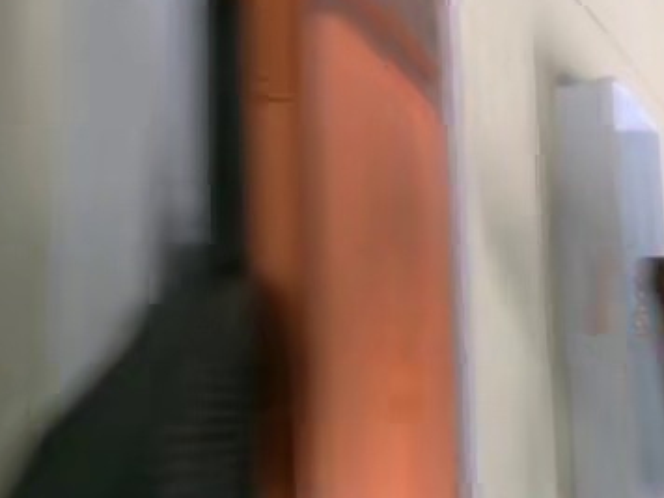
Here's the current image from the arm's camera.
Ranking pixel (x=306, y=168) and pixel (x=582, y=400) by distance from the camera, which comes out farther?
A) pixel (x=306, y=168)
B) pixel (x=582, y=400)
B
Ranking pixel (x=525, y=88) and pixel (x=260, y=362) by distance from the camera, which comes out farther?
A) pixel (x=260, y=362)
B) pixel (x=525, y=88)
B
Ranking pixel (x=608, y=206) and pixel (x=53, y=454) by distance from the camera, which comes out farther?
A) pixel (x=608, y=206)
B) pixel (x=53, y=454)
A
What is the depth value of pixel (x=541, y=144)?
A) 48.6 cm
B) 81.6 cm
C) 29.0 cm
C
